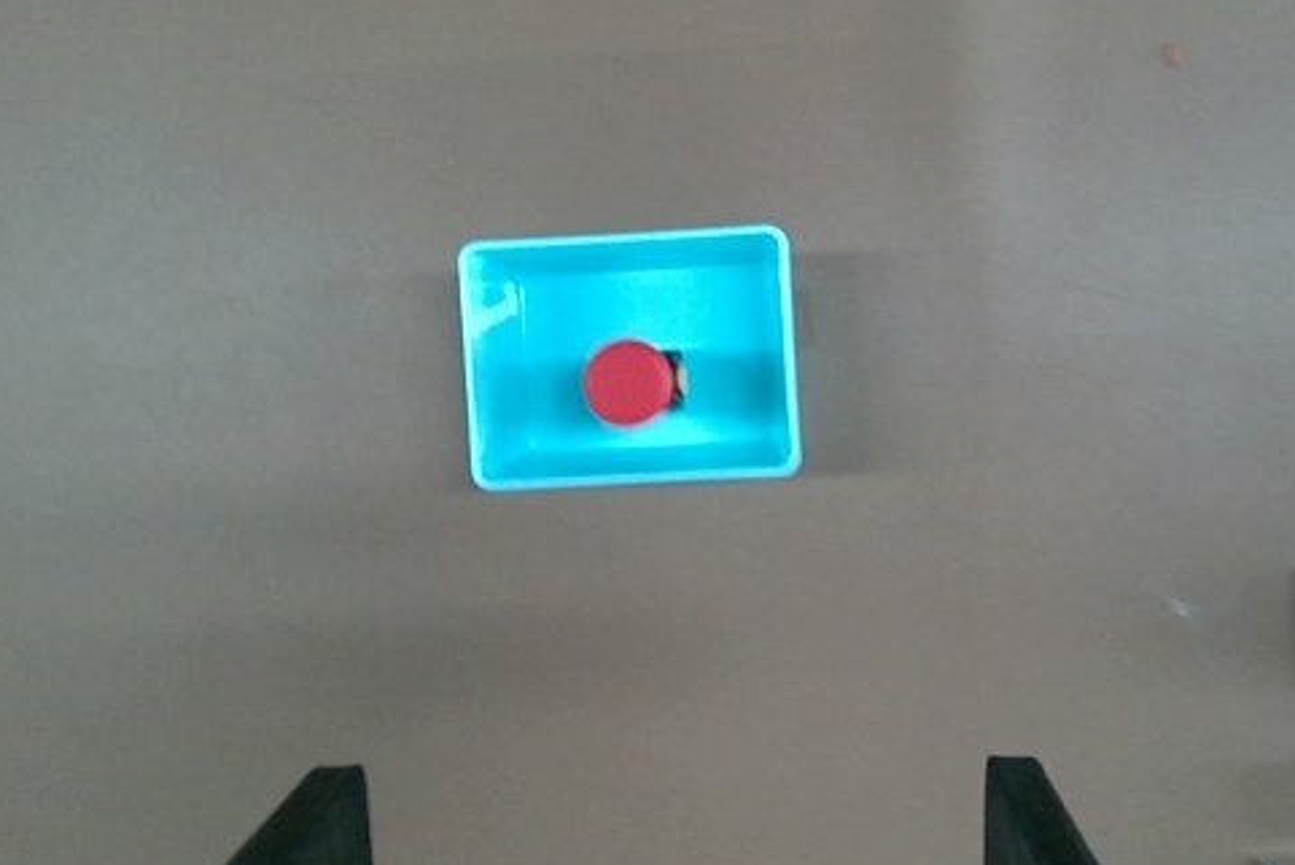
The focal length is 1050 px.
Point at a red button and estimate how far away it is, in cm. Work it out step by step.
Position in the image: (628, 373)
Endpoints: (585, 382), (674, 382)
Size in the image = 674 - 585 = 89 px
Real size ≈ 3.8 cm
Depth = focal length × real size / size in the image = 1050 × 3.8 / 89 = 44.8 cm
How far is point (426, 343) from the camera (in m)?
0.529
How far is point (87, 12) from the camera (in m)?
0.528
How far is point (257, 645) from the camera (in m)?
0.536
